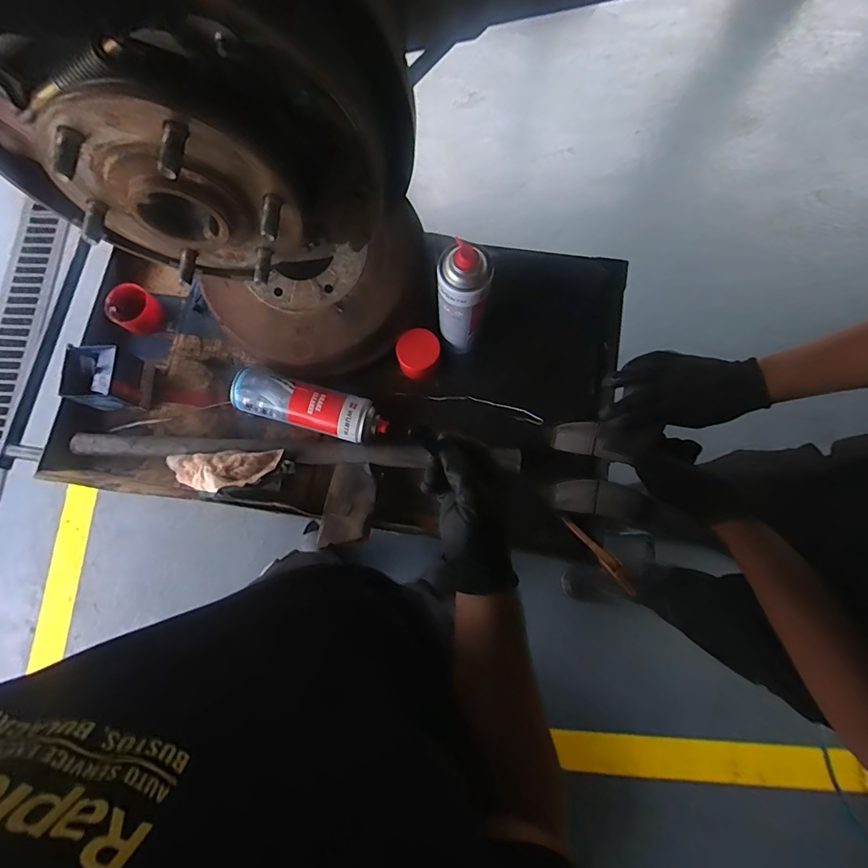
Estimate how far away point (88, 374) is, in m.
0.606
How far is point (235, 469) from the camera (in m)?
0.576
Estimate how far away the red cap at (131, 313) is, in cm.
68.9
